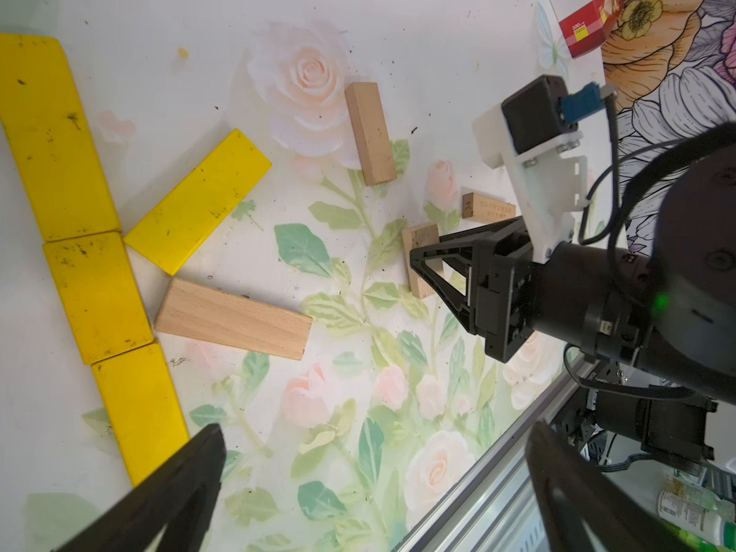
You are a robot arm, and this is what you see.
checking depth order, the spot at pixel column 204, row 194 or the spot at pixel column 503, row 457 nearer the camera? the spot at pixel column 204, row 194
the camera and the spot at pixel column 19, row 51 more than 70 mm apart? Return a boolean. true
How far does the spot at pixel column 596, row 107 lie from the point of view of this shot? 152 mm
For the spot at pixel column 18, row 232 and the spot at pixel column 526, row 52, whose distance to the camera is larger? the spot at pixel column 526, row 52
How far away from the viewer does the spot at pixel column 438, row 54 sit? 309 mm
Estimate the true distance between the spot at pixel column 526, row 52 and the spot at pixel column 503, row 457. 479 mm
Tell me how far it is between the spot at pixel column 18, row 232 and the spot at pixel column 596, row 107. 296 mm
